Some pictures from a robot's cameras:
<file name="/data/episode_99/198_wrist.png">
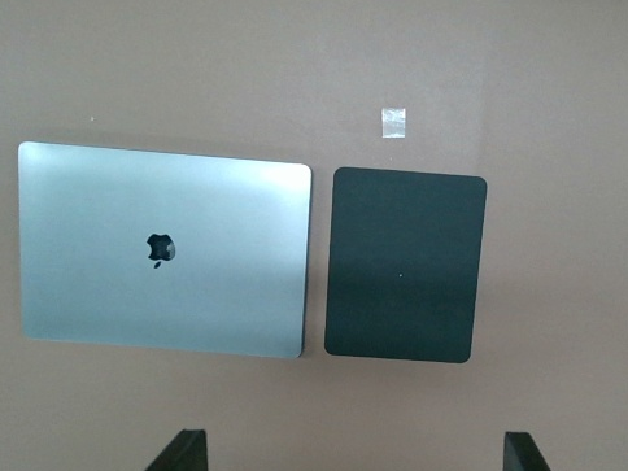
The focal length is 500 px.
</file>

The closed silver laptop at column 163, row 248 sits 53.2 centimeters from the camera.
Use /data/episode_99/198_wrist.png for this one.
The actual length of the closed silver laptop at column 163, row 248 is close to 30.5 centimeters.
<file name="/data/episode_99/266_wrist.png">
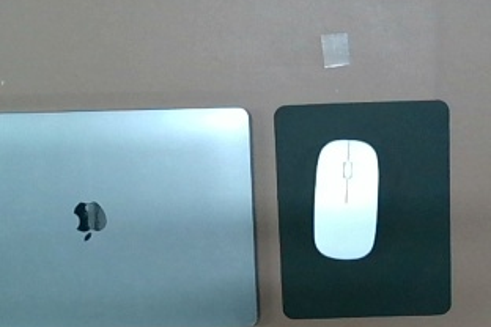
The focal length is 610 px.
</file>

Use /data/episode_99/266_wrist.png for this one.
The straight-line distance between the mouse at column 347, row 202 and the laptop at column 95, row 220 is 23.9 centimeters.
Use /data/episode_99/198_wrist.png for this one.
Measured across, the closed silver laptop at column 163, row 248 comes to 20.9 centimeters.
